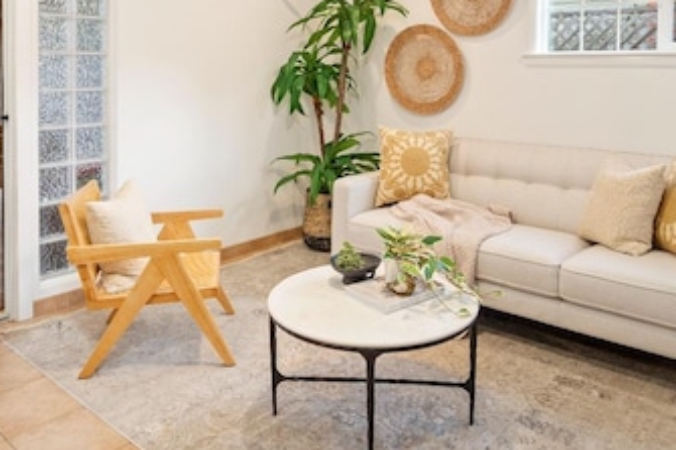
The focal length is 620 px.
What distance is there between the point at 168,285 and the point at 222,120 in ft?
5.91

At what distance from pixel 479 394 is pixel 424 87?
7.76 ft

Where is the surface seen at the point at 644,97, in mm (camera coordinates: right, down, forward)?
(1713, -713, 3334)

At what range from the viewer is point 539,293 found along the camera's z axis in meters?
3.03

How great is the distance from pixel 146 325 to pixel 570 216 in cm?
240

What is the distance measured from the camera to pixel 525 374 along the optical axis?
289cm

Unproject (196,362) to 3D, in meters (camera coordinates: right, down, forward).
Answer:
(-0.66, 0.63, 3.00)

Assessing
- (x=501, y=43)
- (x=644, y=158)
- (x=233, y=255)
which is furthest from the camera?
(x=233, y=255)

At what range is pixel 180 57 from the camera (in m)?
4.06

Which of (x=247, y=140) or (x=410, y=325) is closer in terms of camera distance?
(x=410, y=325)

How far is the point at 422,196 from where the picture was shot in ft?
12.6

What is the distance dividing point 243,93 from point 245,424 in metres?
2.69

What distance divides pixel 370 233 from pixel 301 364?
39.7 inches

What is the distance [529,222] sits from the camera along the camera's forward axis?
11.8ft

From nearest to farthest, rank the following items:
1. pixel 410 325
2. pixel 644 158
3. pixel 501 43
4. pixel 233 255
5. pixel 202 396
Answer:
pixel 410 325 < pixel 202 396 < pixel 644 158 < pixel 501 43 < pixel 233 255

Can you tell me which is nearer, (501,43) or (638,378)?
(638,378)

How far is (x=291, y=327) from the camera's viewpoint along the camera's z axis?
86.5 inches

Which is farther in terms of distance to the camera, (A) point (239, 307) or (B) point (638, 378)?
(A) point (239, 307)

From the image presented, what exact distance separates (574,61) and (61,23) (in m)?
3.04

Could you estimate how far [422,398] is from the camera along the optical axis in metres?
2.67

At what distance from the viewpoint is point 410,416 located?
8.32ft

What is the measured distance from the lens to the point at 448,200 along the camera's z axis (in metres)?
3.83

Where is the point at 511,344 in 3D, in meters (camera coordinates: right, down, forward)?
(0.89, 0.60, 3.21)
